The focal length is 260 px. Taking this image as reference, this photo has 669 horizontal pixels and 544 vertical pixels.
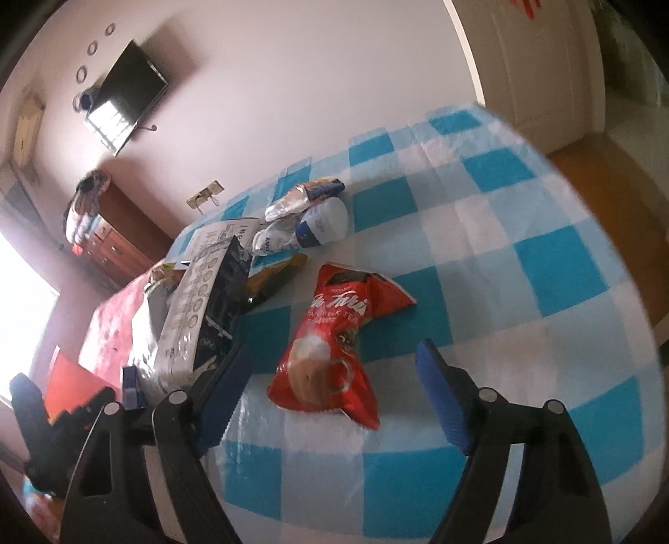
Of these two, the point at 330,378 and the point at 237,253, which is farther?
the point at 237,253

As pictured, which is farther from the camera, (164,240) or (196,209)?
(164,240)

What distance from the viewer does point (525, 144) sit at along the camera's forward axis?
0.181 meters

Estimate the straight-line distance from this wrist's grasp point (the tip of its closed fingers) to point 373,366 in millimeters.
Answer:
35

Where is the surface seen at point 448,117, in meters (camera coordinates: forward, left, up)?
(0.262, -0.142, 0.204)

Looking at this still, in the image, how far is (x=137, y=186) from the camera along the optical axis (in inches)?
56.53

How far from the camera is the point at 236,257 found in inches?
8.48

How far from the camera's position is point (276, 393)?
0.145 metres

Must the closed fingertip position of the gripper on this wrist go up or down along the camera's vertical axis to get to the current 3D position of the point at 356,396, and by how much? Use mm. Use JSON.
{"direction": "down", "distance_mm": 25}

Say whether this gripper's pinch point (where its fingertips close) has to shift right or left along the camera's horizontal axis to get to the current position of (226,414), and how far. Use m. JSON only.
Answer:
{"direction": "left", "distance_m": 0.042}

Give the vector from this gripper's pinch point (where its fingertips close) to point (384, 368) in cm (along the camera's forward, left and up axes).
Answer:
(1.6, -2.8, -1.8)

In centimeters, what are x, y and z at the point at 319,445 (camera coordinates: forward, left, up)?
(13.5, 1.1, -10.4)

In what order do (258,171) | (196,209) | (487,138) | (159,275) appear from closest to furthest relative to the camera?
1. (487,138)
2. (159,275)
3. (258,171)
4. (196,209)

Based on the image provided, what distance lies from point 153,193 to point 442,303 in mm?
2095

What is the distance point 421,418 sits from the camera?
0.119m

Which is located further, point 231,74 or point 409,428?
point 231,74

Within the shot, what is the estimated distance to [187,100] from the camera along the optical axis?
99.2cm

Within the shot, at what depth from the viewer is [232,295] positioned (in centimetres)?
20.4

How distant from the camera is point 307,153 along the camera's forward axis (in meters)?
1.333

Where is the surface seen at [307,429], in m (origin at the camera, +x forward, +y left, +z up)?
(0.144, 0.019, -0.097)

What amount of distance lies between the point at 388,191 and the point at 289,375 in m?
0.183

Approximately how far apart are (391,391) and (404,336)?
35 millimetres

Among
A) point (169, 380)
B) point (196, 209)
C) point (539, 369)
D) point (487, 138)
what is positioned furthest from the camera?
point (196, 209)

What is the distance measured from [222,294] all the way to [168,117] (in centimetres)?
157.5

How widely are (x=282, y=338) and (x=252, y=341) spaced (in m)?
0.033

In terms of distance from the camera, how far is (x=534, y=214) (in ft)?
0.478

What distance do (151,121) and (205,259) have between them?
161.6cm
